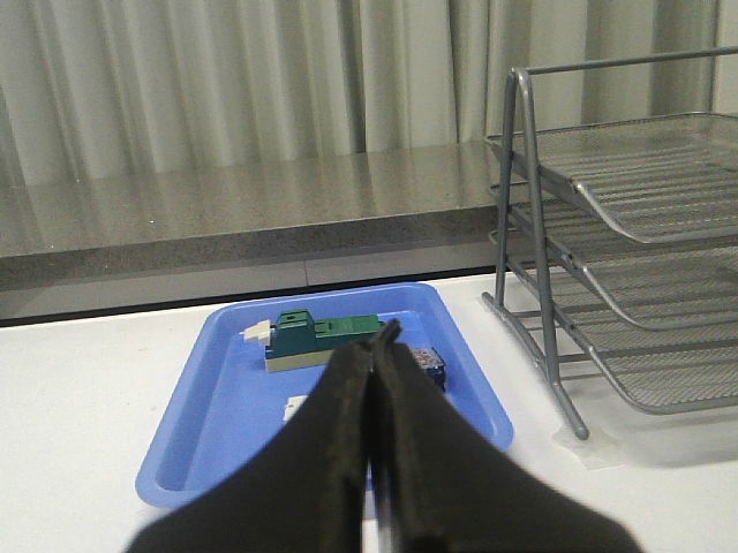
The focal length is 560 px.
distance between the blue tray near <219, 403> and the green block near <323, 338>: 112 mm
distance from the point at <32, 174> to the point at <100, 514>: 1065 mm
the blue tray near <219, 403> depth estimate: 514 mm
